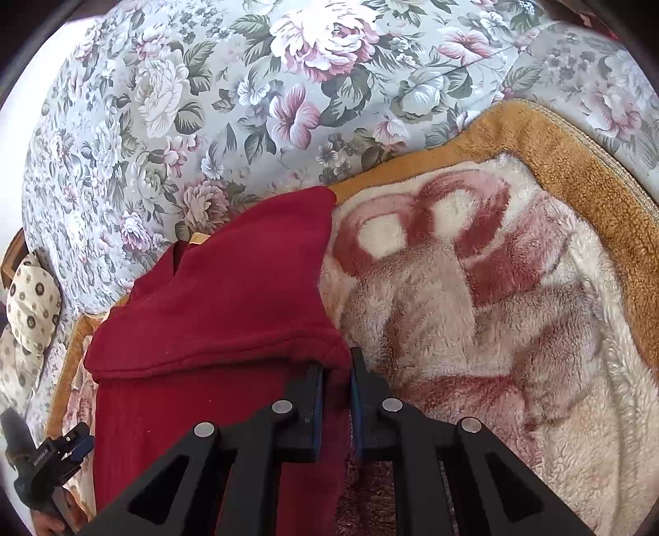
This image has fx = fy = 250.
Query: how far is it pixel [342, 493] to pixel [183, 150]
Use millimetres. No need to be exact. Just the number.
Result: 358
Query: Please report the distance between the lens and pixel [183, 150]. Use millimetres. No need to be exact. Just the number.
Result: 238
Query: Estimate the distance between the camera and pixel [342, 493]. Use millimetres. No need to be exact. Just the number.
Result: 86
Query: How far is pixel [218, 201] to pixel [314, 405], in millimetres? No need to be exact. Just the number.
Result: 278
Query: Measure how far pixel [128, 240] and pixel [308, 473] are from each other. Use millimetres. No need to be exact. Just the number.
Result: 430
